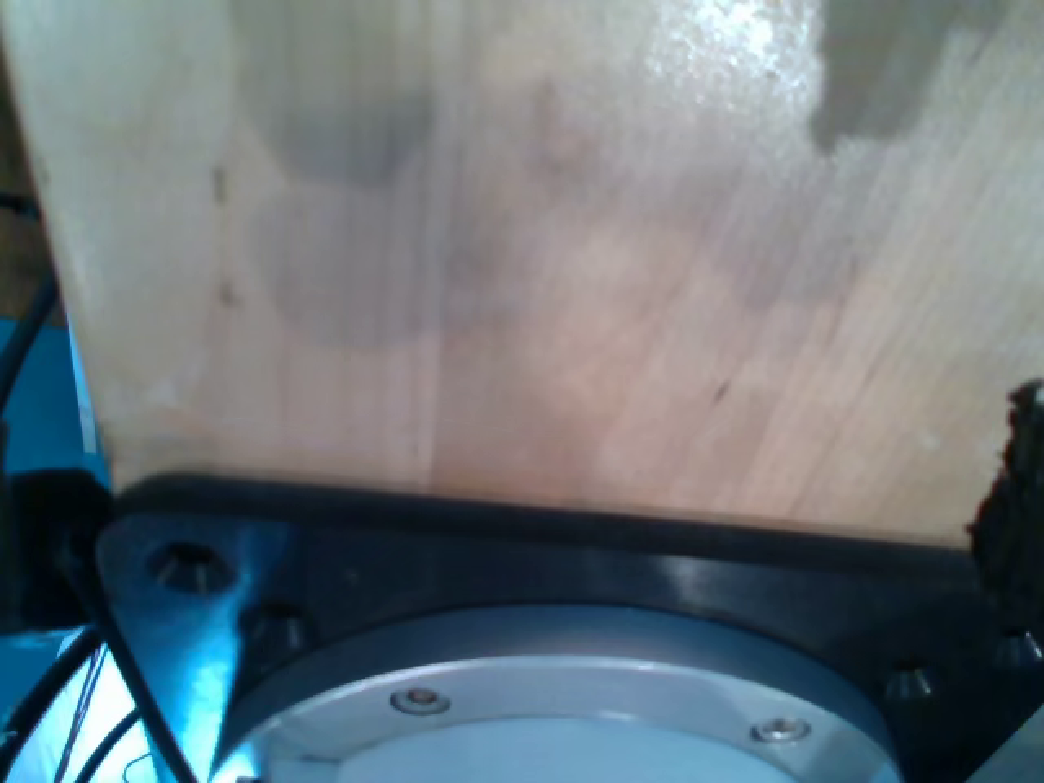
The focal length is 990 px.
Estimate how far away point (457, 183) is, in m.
0.101
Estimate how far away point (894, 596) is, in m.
0.139
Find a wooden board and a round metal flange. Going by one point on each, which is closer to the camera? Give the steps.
Wooden board: pixel (664, 256), depth ≈ 10.6 cm
Round metal flange: pixel (548, 694), depth ≈ 14.1 cm
Compare the depths: 10.6 < 14.1
Closer to the camera: wooden board
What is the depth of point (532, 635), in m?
0.135
